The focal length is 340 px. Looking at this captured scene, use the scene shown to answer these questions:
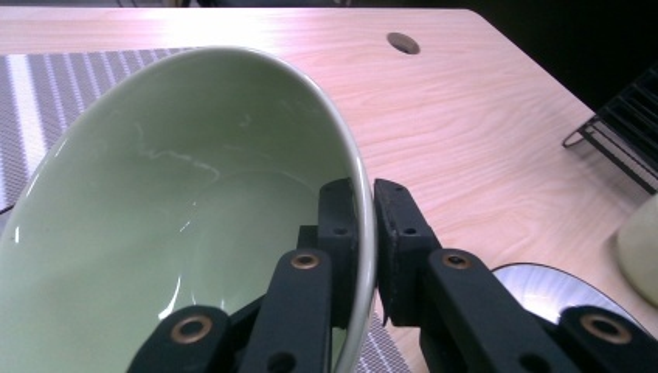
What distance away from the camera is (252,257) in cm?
14.8

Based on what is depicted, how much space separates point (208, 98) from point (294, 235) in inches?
2.62

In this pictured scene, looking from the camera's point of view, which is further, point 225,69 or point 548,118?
point 548,118

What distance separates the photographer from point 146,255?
14.2 cm

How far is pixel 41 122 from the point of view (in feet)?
0.760

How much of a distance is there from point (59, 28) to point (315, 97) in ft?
1.025

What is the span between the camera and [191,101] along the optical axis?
13.5 centimetres

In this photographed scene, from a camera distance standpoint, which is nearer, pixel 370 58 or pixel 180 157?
pixel 180 157

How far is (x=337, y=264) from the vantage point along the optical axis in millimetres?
75

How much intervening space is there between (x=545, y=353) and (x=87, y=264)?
0.464 ft

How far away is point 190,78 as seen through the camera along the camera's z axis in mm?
125

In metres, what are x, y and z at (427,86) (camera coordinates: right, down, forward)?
(0.118, -0.121, 0.407)

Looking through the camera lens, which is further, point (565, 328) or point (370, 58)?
point (370, 58)

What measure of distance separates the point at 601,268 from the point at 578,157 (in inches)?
6.37

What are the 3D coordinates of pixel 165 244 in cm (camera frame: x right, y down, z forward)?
(-7.3, 2.6, 14.9)

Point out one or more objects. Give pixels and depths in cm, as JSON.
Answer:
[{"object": "bowl", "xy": [169, 187], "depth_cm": 15.6}]

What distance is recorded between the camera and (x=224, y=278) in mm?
146

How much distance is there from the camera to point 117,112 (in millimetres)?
128
